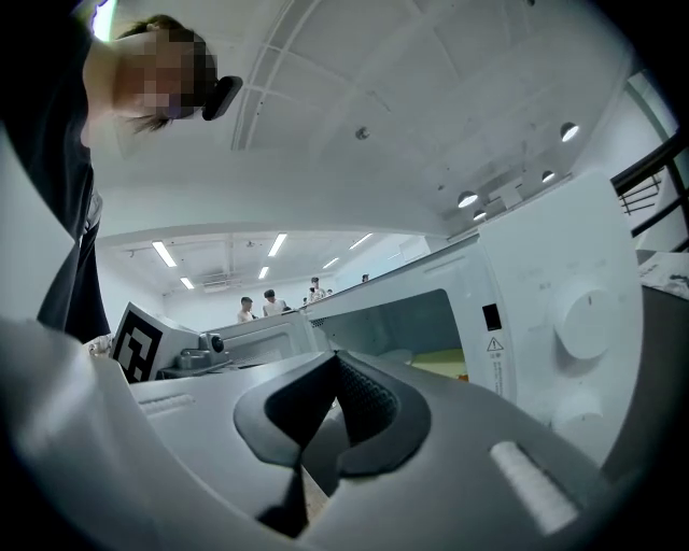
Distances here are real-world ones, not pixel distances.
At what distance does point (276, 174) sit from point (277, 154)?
1.482 ft

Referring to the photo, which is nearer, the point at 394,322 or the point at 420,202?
the point at 394,322

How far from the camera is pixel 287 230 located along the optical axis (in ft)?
7.13

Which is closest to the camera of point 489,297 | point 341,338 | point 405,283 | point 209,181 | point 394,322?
point 489,297

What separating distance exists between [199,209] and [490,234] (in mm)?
2212

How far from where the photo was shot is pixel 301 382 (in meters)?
0.07

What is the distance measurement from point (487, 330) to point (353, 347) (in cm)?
34.5

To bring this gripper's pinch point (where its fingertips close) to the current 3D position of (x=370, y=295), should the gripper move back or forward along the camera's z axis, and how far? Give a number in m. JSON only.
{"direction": "forward", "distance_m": 0.095}

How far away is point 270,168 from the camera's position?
79.21 inches

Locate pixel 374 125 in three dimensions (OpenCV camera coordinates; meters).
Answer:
(0.557, -2.437, 2.106)

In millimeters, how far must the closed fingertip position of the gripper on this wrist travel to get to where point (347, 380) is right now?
24

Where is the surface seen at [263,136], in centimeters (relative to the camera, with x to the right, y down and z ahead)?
(-110.9, -198.4, 180.8)

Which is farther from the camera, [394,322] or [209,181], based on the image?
[209,181]

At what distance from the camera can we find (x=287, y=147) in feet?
7.08

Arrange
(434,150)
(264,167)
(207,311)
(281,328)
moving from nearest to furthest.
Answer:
(281,328), (264,167), (434,150), (207,311)

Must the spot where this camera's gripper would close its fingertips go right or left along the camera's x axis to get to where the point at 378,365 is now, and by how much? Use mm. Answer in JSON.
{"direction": "right", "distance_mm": 28}

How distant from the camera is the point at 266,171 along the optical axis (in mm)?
1964

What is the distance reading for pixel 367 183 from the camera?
3.06m

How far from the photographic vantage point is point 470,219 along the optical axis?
4.86 m

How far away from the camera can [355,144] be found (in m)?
2.39

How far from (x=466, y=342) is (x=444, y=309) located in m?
0.28

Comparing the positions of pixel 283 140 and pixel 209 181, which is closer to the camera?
pixel 209 181

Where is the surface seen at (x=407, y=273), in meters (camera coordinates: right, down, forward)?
(0.068, 0.000, 0.159)

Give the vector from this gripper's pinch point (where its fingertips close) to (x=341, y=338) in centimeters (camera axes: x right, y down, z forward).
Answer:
(1.1, 11.0, 28.7)

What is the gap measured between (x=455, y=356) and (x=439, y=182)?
4777mm

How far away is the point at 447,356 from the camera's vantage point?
0.789 feet

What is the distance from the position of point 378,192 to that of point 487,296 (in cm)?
361.3
